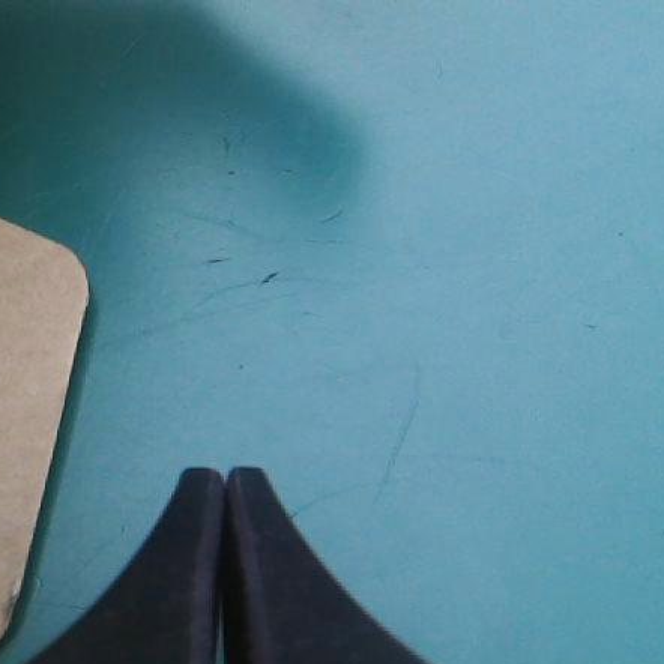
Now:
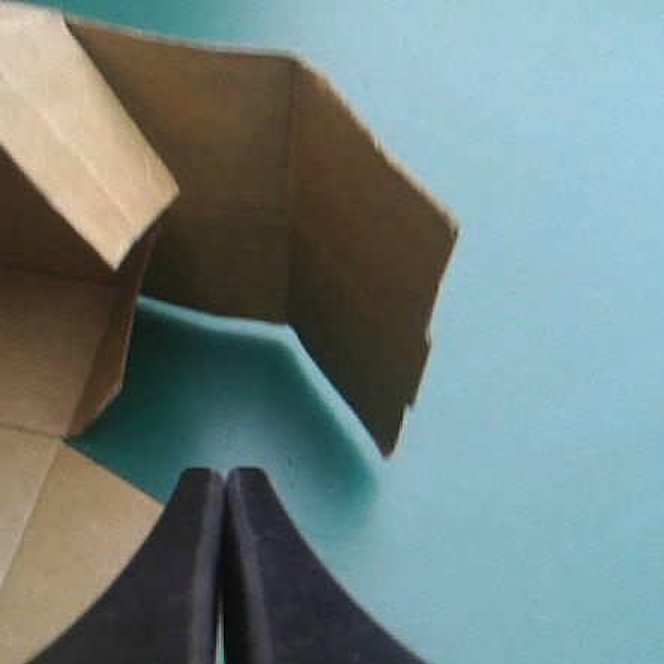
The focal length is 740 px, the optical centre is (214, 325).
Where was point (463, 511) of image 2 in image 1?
[488, 190]
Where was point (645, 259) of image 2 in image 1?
out of view
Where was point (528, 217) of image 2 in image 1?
out of view
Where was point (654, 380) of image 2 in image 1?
out of view
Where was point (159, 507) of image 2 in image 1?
[13, 228]
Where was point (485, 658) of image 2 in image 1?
[539, 390]
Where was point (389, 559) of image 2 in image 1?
[381, 270]
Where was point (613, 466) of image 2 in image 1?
out of view
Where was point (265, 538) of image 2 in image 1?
on the gripper
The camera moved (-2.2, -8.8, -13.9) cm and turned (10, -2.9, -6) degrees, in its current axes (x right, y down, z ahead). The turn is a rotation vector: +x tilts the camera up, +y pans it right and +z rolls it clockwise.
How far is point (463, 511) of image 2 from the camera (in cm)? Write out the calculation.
Match in image 1: (488, 190)
Lens distortion: small
With the camera's turn undone = (488, 190) rotated by (-10, 2.9, 6) degrees = (534, 350)
Disparity in y = 350 − 511 = -161 px
Pixels from centre = 350 − 325 = 25 px
Depth = (focal length × move down − pixels from centre × move ahead) ÷ disparity = (740 × (-8.8) − 25 × (-13.9)) ÷ (-161) = (-6512 − (-347.5)) ÷ (-161) = -6164.5 ÷ (-161) = 38.3 cm
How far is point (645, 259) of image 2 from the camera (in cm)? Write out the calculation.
Match in image 1: out of view, so can't triangulate
Estimated depth ≈ 46.6 cm
